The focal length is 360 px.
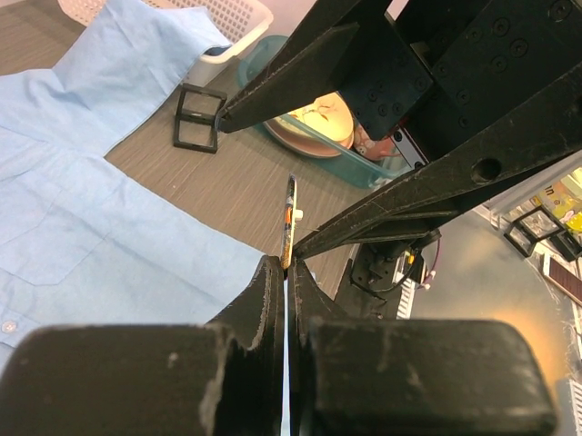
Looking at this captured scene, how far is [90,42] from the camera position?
52.2 centimetres

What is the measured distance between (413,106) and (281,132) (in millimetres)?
490

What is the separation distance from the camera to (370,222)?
14.1 cm

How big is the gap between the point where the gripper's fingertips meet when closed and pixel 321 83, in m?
0.095

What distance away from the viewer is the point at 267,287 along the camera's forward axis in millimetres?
105

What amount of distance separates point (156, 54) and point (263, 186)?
0.259 m

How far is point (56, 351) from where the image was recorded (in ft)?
0.106

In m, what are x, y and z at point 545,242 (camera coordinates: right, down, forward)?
(0.613, 0.054, 0.855)

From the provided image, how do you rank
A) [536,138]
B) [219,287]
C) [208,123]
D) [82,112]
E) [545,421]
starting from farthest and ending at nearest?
[208,123], [82,112], [219,287], [536,138], [545,421]

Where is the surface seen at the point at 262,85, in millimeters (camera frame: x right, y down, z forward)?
(-13, -59, 156)

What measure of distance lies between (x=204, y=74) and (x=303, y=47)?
1.651 feet

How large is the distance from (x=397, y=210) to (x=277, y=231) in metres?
0.428

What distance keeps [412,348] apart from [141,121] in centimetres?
60.6

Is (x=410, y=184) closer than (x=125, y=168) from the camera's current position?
Yes

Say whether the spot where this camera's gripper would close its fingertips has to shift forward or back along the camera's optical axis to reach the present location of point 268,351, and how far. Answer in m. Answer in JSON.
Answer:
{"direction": "back", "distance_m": 0.095}

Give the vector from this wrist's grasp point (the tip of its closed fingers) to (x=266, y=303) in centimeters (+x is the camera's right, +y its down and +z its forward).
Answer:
(-0.3, 0.4, -5.7)

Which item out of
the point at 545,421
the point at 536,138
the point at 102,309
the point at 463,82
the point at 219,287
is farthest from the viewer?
the point at 219,287

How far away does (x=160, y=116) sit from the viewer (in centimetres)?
58.8

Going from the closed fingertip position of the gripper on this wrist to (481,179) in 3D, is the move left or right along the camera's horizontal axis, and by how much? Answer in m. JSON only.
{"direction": "right", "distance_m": 0.072}

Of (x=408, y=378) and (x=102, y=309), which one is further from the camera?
(x=102, y=309)

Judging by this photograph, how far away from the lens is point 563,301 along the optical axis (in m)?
0.766

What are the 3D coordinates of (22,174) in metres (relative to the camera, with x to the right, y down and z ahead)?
(-0.337, -0.057, 0.442)

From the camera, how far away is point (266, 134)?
0.669 meters

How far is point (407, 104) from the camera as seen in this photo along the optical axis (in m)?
0.171

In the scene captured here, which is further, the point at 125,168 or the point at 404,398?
the point at 125,168

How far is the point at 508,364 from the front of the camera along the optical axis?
1.25 inches

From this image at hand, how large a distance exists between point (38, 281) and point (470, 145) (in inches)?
17.40
